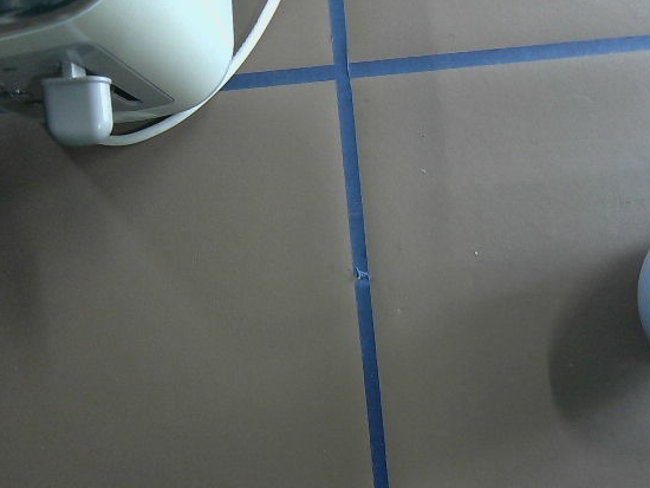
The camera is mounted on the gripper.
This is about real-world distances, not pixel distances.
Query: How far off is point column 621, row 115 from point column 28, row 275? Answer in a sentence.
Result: The straight-line distance between point column 28, row 275 and point column 621, row 115 is 15.8 in.
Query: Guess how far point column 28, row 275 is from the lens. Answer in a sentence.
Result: Relative to the camera, point column 28, row 275 sits at a depth of 14.4 in.
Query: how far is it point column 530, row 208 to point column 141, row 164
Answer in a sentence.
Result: Taking depth into account, point column 530, row 208 and point column 141, row 164 are 10.0 in apart.
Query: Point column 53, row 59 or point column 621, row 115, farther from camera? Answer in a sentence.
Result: Seen from the camera, of point column 53, row 59 and point column 621, row 115 the further one is point column 621, row 115.
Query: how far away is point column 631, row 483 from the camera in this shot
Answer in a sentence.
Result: From where the picture was taken, point column 631, row 483 is about 14.1 in away.
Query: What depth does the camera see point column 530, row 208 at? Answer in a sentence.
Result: Point column 530, row 208 appears at a camera distance of 14.0 in.
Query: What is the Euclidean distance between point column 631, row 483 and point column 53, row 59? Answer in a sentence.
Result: The direct distance between point column 631, row 483 and point column 53, row 59 works out to 16.3 in.
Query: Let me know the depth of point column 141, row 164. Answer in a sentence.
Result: Point column 141, row 164 sits 14.3 in from the camera.
